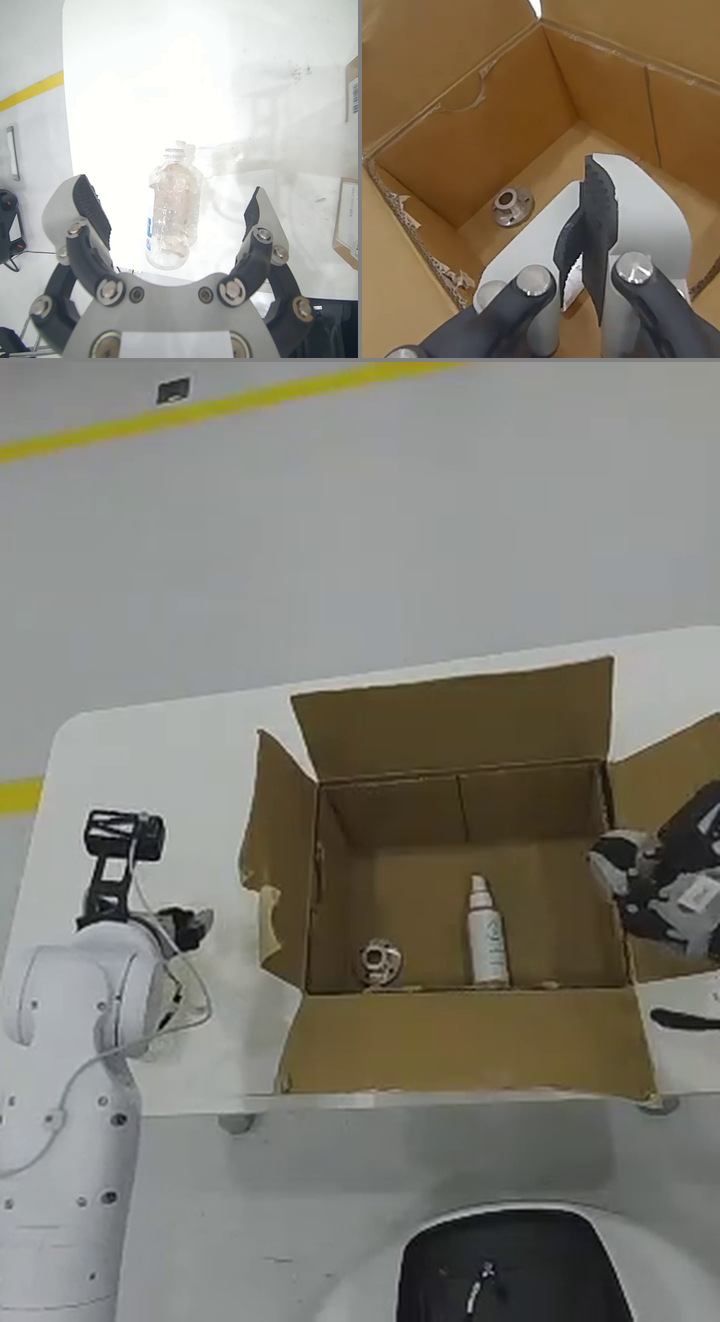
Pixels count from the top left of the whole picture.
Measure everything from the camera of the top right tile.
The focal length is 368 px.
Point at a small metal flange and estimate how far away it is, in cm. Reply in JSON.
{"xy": [513, 208], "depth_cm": 43.4}
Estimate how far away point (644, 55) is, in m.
0.302
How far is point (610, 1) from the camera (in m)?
0.295
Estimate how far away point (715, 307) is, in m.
0.174
